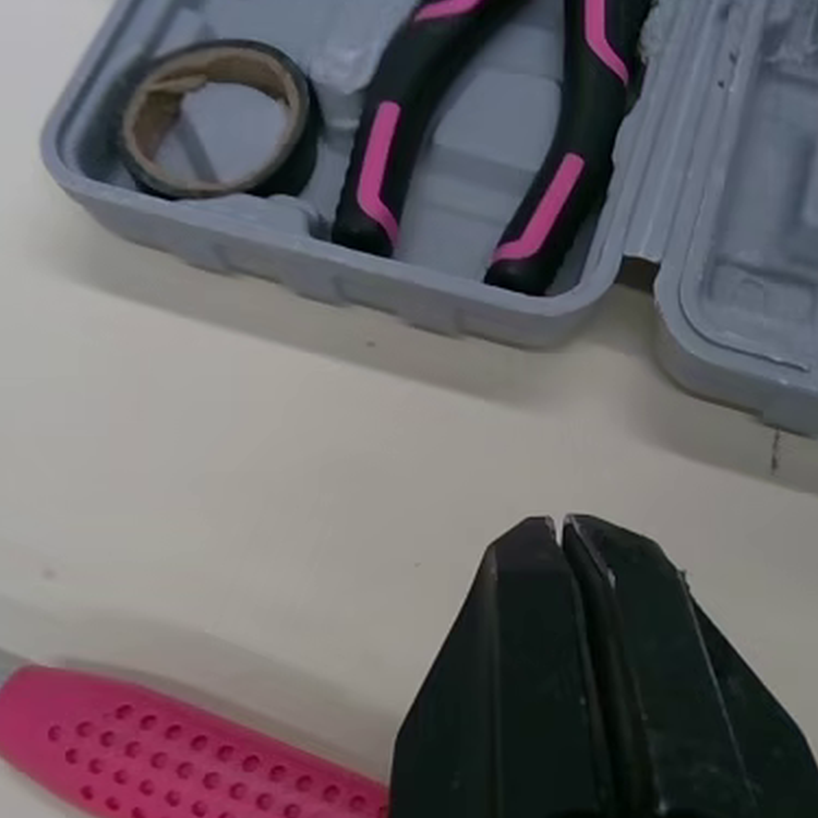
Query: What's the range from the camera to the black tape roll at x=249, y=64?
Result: Roughly 182 mm
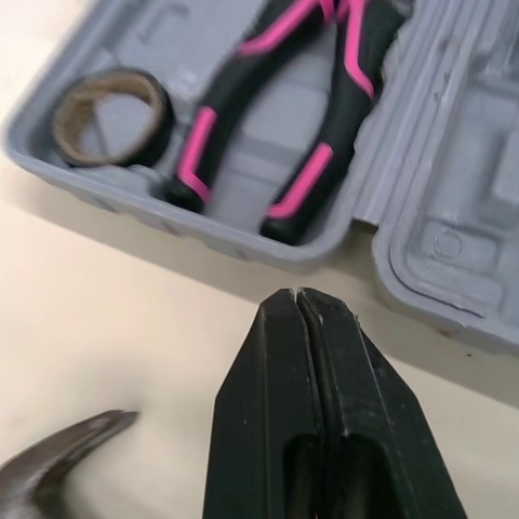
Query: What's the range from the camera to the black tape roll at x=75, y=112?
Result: Roughly 150 mm
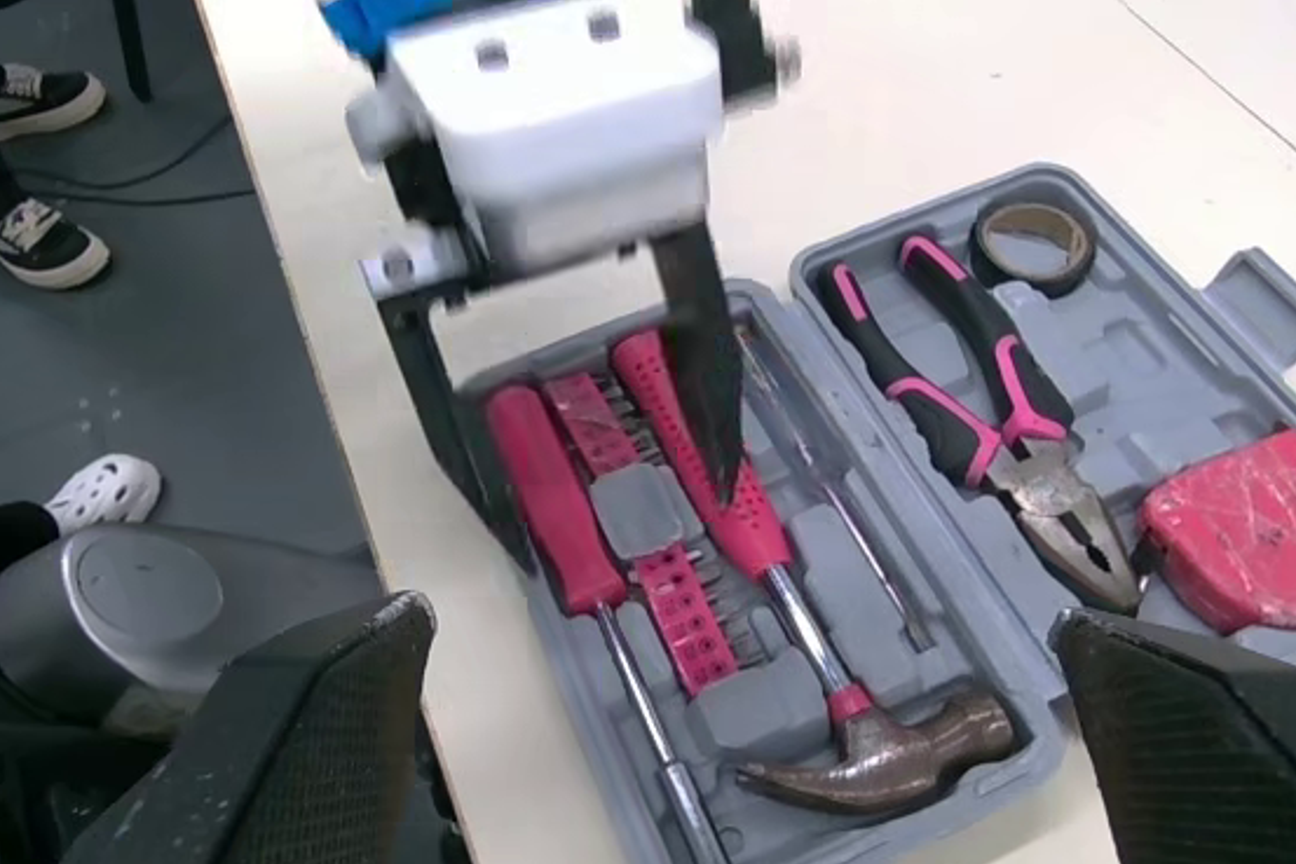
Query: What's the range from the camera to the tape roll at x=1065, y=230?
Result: Roughly 332 mm
